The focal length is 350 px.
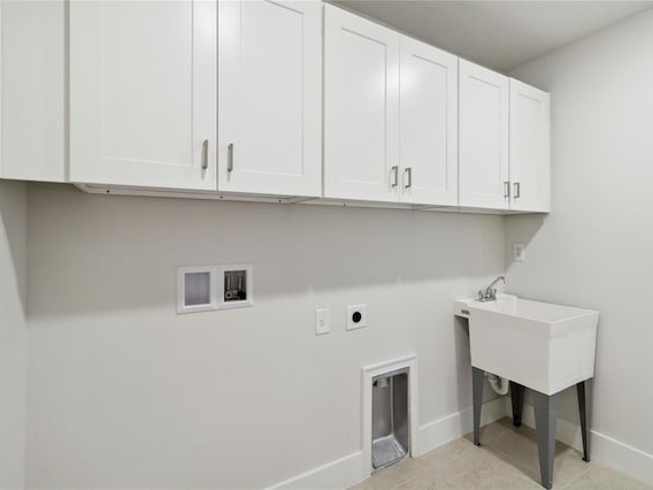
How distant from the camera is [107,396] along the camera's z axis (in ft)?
4.46

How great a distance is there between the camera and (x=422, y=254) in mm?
2148

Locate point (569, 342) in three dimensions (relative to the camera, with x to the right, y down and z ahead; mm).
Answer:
(1310, 523, 1831)

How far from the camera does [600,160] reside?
2.02 meters

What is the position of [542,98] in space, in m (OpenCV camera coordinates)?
(1.40, -0.95, 2.22)

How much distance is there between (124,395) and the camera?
1.38m

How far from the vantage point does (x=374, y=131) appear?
1.58m

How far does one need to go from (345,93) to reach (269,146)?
1.42 ft

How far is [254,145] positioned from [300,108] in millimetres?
254

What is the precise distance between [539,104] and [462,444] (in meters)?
2.24

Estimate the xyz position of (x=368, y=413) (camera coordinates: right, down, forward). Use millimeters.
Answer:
(231, 915, 1901)

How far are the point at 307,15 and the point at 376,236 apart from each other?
1.10 m

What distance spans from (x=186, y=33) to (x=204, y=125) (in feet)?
0.98

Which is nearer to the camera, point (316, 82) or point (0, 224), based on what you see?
point (0, 224)

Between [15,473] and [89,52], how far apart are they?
52.7 inches

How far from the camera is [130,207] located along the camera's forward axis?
1.39m

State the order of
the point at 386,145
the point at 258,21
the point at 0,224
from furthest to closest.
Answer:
the point at 386,145 → the point at 258,21 → the point at 0,224

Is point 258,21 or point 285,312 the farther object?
point 285,312

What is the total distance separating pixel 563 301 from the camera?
7.23 feet

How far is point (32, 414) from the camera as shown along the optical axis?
50.0 inches

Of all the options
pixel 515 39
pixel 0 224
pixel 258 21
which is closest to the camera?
pixel 0 224

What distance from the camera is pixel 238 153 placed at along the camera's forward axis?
4.19 feet

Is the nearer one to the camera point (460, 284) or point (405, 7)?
point (405, 7)
